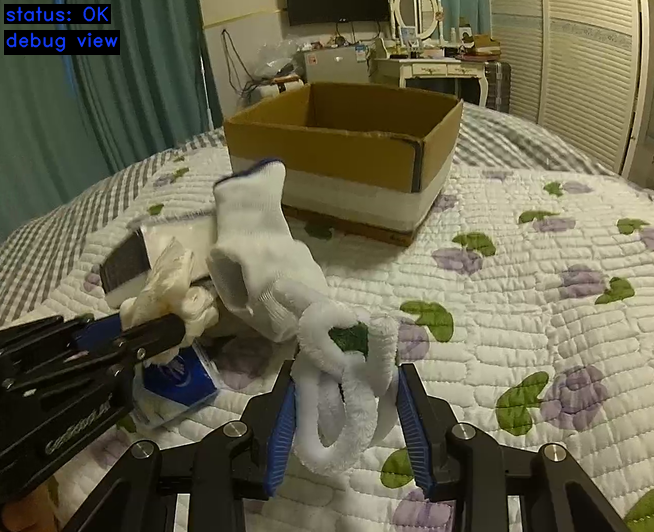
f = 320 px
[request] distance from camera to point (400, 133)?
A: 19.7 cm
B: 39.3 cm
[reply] B
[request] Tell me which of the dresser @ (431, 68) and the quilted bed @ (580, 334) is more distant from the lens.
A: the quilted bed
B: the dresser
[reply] B
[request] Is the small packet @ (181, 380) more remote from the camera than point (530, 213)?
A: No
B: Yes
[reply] A
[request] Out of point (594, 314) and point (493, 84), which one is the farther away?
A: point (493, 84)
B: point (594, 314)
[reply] A
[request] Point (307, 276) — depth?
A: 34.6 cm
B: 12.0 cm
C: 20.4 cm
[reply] C
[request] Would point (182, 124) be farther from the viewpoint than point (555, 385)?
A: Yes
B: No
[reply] A
